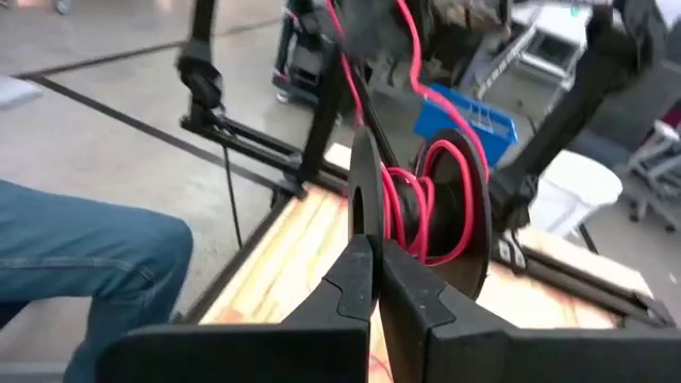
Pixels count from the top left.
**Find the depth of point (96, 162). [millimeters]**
1599

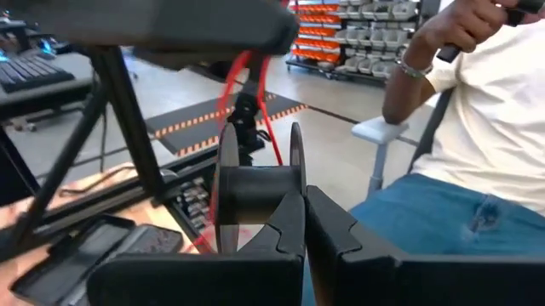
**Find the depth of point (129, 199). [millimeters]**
540

